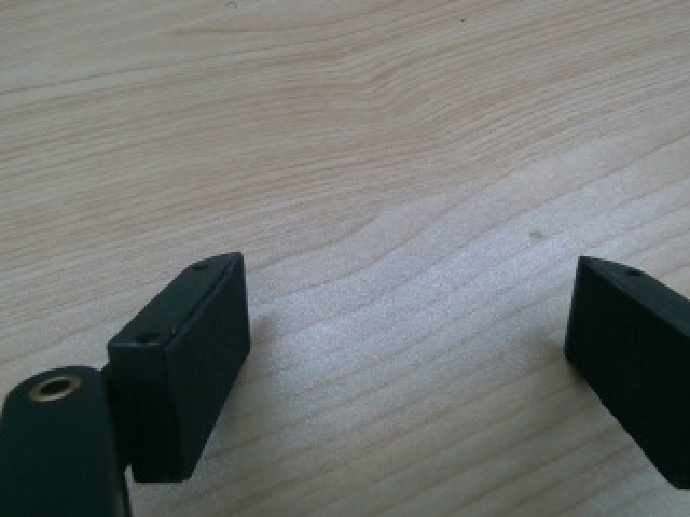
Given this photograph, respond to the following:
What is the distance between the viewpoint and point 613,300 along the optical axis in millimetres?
72

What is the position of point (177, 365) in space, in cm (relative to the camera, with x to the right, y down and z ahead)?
(-2.4, 1.5, 6.8)

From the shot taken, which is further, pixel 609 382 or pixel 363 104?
pixel 363 104

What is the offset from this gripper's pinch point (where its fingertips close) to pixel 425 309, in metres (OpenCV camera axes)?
(0.006, 0.005, 0.002)

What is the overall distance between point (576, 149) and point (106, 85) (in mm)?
149

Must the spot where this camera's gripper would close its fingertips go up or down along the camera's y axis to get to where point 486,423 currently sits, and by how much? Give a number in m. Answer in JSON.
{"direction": "down", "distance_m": 0.029}

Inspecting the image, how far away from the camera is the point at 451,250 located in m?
0.122

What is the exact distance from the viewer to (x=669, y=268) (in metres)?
0.116

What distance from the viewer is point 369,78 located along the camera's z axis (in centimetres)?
15.2

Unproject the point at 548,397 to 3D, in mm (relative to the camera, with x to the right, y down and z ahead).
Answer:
(46, 32, 104)

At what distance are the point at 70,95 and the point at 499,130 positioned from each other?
13.6 cm

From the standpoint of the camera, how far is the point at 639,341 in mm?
67

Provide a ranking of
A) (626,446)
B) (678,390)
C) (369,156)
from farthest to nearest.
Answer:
(369,156), (626,446), (678,390)

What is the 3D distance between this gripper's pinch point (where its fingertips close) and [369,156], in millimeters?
45

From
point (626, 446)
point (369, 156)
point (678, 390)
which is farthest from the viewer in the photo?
point (369, 156)

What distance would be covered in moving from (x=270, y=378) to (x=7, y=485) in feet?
0.204

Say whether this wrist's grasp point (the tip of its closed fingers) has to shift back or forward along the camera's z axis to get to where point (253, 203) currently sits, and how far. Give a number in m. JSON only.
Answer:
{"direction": "forward", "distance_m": 0.018}

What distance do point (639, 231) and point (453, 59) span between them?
0.263 feet

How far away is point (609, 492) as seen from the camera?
9.5 centimetres

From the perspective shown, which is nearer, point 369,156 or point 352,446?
point 352,446

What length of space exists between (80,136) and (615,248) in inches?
6.19

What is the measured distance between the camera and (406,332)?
0.113 meters

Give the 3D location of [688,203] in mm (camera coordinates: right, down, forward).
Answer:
(95, -15, 125)

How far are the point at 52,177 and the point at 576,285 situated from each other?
0.463ft

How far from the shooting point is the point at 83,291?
0.397ft

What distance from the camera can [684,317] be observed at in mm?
62

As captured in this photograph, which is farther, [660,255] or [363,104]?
[363,104]
